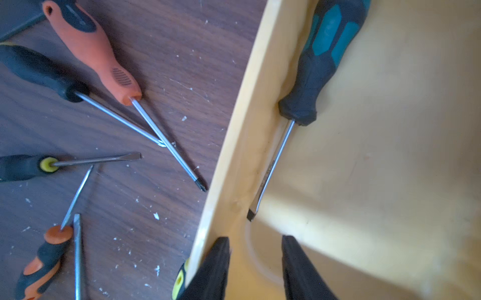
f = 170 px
If the photo were rotated 180 degrees, which side of the big orange screwdriver at [82, 34] would the slotted screwdriver at [339, 16] be on, right or left?
left
A stop to keep the slotted screwdriver at [339, 16] from being dragged toward the gripper should go on which side of the slotted screwdriver at [339, 16], right or left, in the camera's view?
left
Is the horizontal gap from the big orange screwdriver at [82, 34] to the left edge bigger than half the image width?
no
